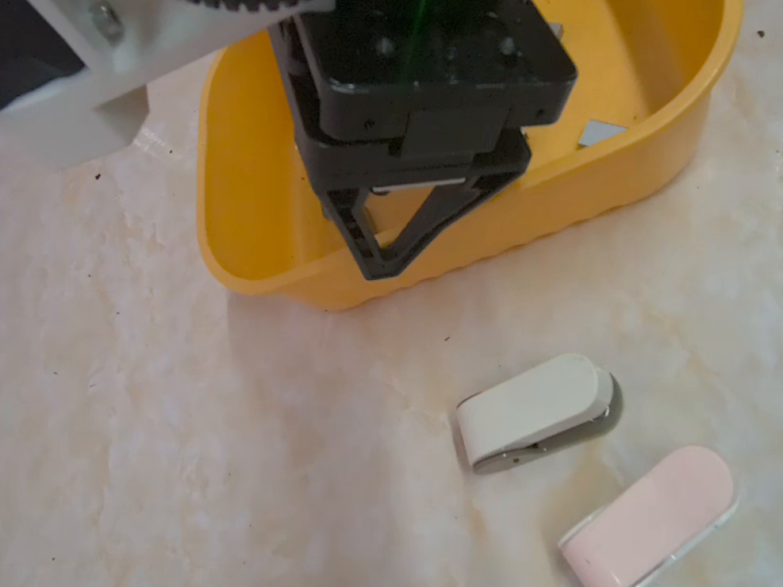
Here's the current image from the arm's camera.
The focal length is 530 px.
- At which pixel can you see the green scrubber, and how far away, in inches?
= not in this picture
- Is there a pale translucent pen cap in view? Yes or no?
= no
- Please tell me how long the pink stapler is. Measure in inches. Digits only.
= 2.4
